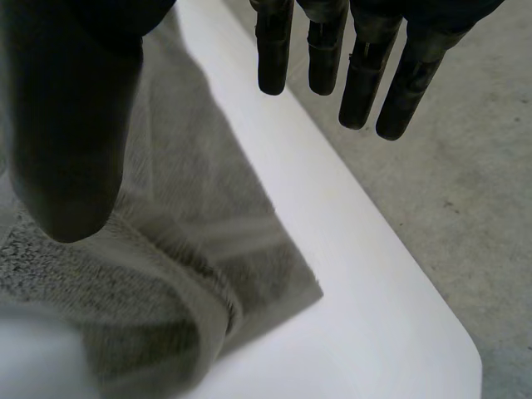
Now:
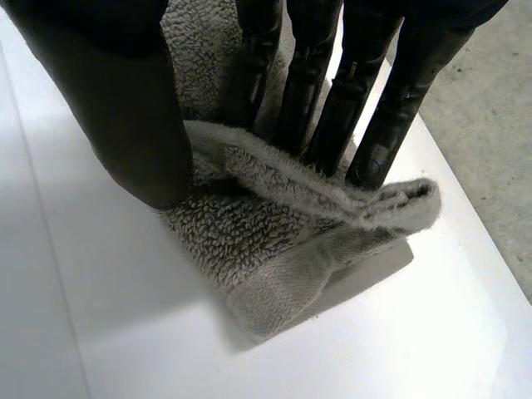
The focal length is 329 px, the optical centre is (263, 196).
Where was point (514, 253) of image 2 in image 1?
[428, 264]
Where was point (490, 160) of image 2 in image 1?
[400, 194]
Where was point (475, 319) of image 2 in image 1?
[389, 321]
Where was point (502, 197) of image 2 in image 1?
[413, 222]
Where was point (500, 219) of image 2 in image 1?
[415, 239]
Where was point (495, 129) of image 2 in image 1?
[399, 171]
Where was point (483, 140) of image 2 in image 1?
[392, 179]
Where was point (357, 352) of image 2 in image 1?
[293, 353]
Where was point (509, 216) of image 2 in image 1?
[420, 236]
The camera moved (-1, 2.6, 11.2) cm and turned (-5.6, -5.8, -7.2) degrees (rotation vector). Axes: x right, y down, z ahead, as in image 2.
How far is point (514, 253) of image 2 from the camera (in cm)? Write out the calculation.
Same point in image 1: (428, 264)
Lens distortion: small
Without the rotation = (428, 264) rotated by (5.6, 5.8, 7.2) degrees = (460, 257)
Parallax in x = 460 - 514 = -54 px
Pixels from centre = 460 - 263 = 197 px
Depth = (focal length * move right - pixels from centre * move ahead) / parallax = (329 * (-1) - 197 * 11.2) / (-54) = (-329 - 2206.4) / (-54) = -2535.4 / (-54) = 47.0 cm
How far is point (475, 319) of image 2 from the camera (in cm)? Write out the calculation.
Same point in image 1: (389, 321)
Lens distortion: small
Without the rotation = (389, 321) rotated by (5.6, 5.8, 7.2) degrees = (408, 307)
Parallax in x = 408 - 475 = -67 px
Pixels from centre = 408 - 263 = 145 px
Depth = (focal length * move right - pixels from centre * move ahead) / parallax = (329 * (-1) - 145 * 11.2) / (-67) = (-329 - 1624) / (-67) = -1953 / (-67) = 29.1 cm
